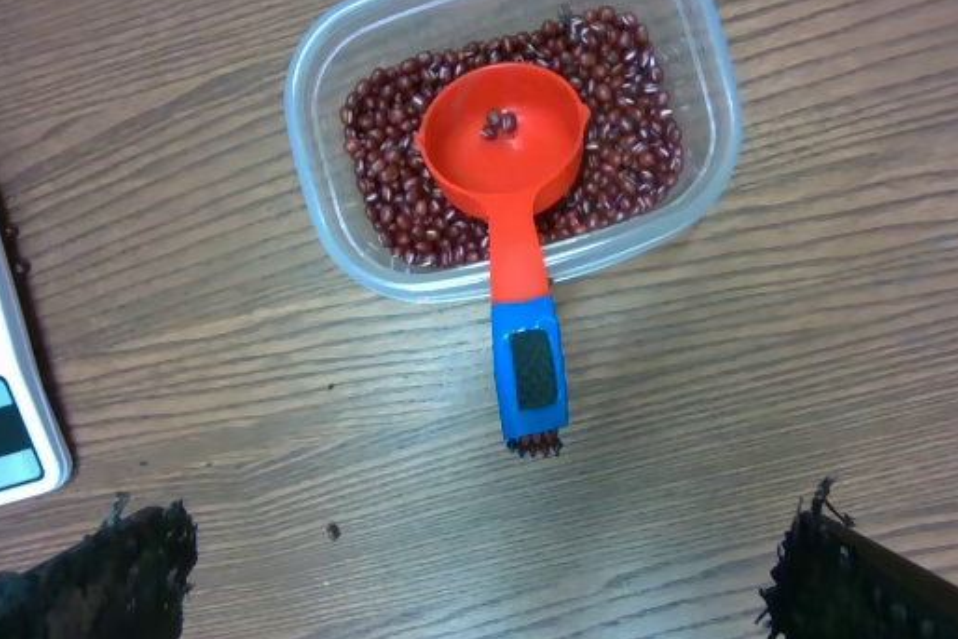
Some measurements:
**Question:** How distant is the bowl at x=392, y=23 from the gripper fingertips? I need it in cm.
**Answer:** 20

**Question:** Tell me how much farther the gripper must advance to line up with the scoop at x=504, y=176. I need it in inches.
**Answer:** 7

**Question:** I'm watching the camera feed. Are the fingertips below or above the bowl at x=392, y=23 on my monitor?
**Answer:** below

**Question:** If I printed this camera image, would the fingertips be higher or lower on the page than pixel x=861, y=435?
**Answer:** lower

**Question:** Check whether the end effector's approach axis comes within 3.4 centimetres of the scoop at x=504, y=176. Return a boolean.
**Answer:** true

